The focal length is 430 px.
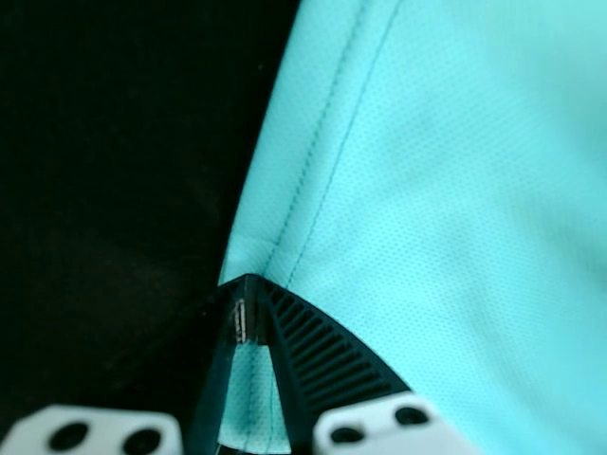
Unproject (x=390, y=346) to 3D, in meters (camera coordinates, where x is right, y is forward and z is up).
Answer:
(0.029, 0.144, -0.040)

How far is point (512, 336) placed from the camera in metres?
0.154

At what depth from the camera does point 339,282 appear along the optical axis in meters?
0.133

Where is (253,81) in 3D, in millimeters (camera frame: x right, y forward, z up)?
(-13, 111, 38)

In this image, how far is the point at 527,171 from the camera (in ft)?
0.446

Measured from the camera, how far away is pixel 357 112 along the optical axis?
0.387 feet

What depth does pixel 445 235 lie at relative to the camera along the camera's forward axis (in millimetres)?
137

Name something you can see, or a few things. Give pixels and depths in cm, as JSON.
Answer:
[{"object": "teal shirt", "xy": [455, 189], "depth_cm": 13.3}]

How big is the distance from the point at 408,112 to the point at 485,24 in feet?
0.103

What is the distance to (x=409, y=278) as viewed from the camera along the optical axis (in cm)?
13.8

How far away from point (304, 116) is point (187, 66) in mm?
32

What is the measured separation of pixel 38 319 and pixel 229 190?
0.068 meters

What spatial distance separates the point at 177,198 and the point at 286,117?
37mm

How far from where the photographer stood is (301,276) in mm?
129

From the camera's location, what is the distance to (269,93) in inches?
4.39
